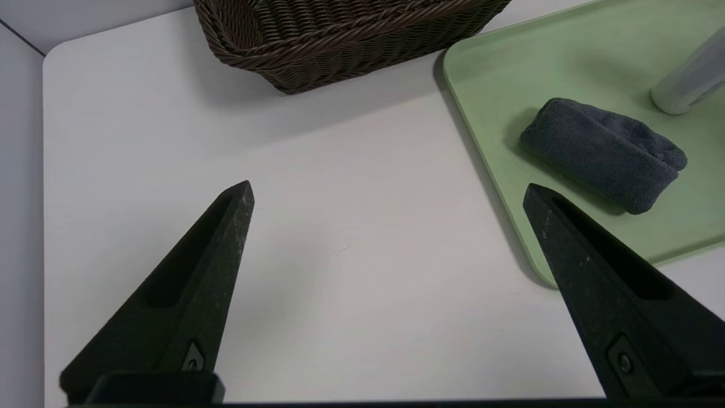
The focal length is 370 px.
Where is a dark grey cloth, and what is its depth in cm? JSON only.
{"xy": [600, 145], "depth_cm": 29.3}
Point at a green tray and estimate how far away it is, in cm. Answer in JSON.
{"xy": [590, 54], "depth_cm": 38.0}
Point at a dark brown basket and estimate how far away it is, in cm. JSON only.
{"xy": [313, 43], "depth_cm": 28.6}
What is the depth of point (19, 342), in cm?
31.8
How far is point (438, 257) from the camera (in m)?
0.324
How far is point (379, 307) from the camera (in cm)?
31.3
